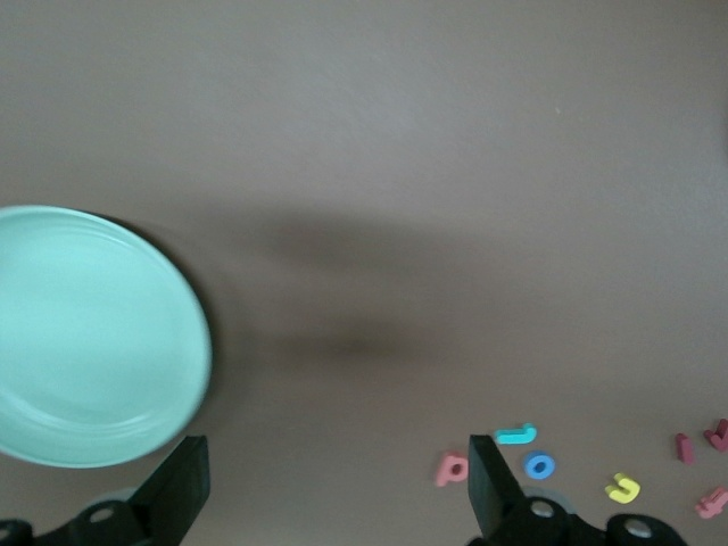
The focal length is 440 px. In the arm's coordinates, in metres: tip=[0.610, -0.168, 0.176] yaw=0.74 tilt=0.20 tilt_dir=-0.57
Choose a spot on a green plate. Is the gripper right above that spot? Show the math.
Green plate: pixel (92, 336)
Spot straight below the gripper: (340, 292)
Offset right in the picture ≈ -0.189 m
Offset up in the picture ≈ -0.026 m
Picture right, in the arm's axes = (cos(yaw), sin(yaw)) = (cos(0.74), sin(0.74)) = (0.738, 0.674)
Picture up, in the arm's axes = (-sin(yaw), cos(yaw)) = (-0.674, 0.738)
Move = offset right × picture right + offset up × picture up = -0.189 × (0.738, 0.674) + (-0.026) × (-0.674, 0.738) = (-0.122, -0.147) m
Goal = tip + move = (0.610, -0.168) + (-0.122, -0.147) = (0.488, -0.315) m
Distance to move = √((-0.122)² + (-0.147)²) = 0.191 m
Lined up (within 0.02 m)? 0.191 ≥ 0.02, so no
